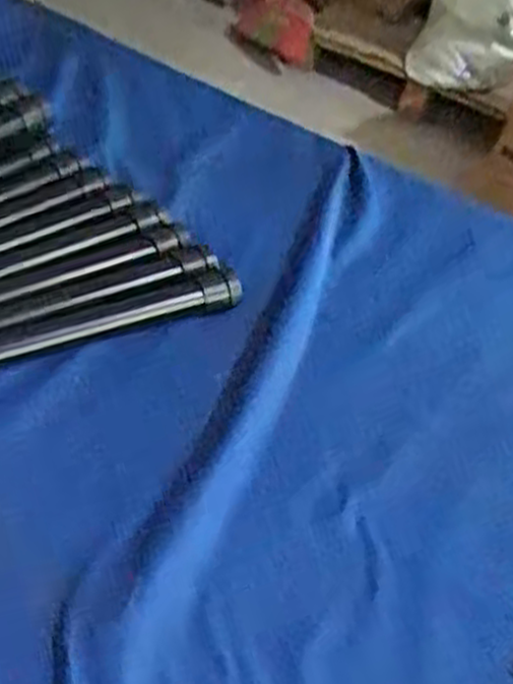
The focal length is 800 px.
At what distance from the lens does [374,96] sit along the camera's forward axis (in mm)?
2691

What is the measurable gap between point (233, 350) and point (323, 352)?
0.075m

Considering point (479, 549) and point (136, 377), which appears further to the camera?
point (136, 377)

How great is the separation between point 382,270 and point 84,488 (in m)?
0.383

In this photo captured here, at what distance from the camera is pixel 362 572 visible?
51.6 cm

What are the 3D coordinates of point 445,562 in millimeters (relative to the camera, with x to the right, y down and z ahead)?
(124, 147, 538)

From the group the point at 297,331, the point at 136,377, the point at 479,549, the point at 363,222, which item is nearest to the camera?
the point at 479,549

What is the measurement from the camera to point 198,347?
2.126 ft

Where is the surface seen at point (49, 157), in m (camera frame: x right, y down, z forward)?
(-0.198, -0.171, 0.788)

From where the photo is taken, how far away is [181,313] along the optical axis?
0.674 metres

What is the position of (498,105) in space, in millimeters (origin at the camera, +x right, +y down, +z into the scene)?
(652, -629, 2574)

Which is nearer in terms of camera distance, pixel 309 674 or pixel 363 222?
pixel 309 674

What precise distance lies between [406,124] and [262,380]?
2149mm

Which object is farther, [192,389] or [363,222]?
[363,222]

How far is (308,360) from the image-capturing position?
0.663 metres

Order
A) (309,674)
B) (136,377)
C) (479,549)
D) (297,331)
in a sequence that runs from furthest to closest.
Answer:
1. (297,331)
2. (136,377)
3. (479,549)
4. (309,674)

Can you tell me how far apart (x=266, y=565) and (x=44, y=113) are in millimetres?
498

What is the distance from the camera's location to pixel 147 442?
1.855 ft

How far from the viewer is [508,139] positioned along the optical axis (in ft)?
6.737

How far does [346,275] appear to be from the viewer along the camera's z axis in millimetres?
761

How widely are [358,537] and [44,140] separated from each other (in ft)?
1.582

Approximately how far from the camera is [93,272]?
0.679 meters

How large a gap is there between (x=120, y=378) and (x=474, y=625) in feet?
0.987
